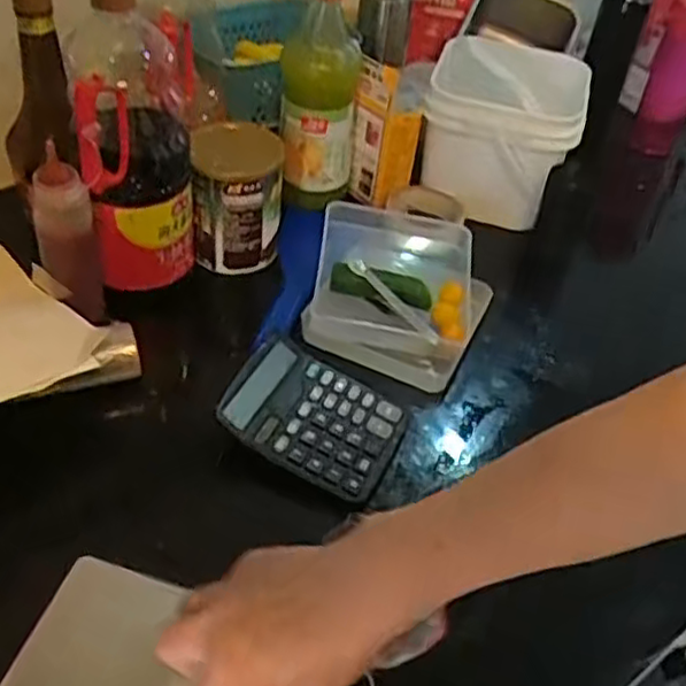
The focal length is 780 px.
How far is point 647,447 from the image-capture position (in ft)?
1.23

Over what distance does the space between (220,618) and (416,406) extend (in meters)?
0.36

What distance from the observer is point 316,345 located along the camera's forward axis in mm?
758

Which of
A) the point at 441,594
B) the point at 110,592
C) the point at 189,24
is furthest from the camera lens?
the point at 189,24

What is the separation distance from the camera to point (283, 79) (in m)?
0.86

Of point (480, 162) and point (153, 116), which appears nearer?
point (153, 116)

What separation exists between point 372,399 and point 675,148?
655 mm

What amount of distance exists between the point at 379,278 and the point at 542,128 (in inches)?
10.29

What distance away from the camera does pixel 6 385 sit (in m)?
0.61

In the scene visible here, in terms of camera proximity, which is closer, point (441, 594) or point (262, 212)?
point (441, 594)

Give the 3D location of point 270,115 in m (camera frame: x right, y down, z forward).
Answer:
(-0.085, -0.267, 0.920)

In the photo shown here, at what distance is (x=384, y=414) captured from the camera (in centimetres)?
68.7

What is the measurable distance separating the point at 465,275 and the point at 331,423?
0.24 meters

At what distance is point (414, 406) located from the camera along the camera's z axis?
28.13 inches

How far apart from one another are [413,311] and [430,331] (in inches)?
1.02

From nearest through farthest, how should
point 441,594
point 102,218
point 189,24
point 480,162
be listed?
1. point 441,594
2. point 102,218
3. point 189,24
4. point 480,162

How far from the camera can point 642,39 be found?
3.819 feet

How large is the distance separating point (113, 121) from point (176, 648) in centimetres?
46.8

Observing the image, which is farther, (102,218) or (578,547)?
(102,218)

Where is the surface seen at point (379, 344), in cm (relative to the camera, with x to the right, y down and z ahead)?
(3.5, 0.1, 74.0)

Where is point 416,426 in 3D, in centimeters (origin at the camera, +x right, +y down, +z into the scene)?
(6.5, 7.5, 69.2)

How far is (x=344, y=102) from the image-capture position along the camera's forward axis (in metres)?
0.86

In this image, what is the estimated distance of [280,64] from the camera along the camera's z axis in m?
0.85
